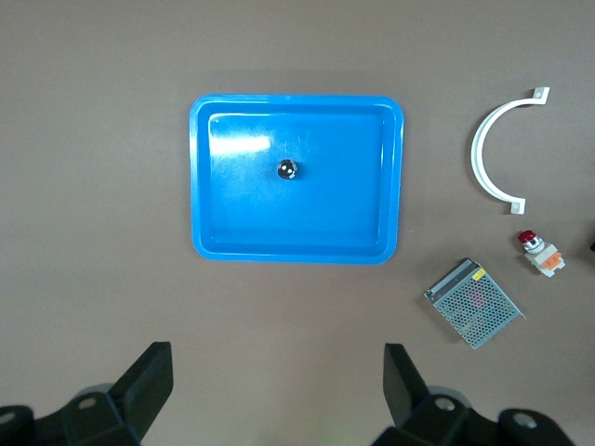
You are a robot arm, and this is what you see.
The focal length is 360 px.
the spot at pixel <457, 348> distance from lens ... 637 mm
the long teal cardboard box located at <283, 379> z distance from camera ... Not in view
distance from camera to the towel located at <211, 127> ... Not in this picture
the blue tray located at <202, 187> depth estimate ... 587 mm
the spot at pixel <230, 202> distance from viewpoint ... 606 mm
